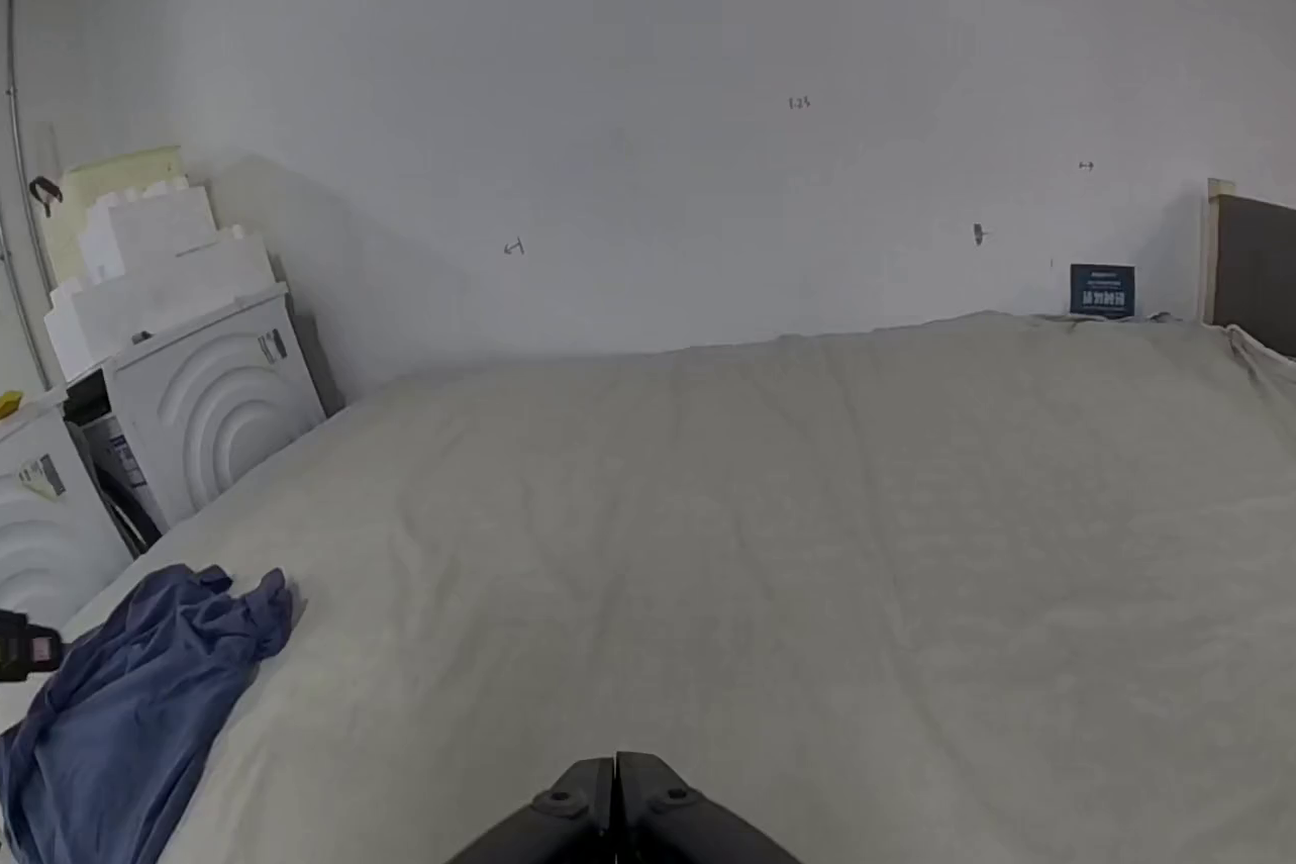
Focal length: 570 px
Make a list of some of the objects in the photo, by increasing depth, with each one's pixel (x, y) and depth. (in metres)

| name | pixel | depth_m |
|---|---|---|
| dark blue box | [1100, 290] | 0.899 |
| white washing machine | [200, 404] | 0.978 |

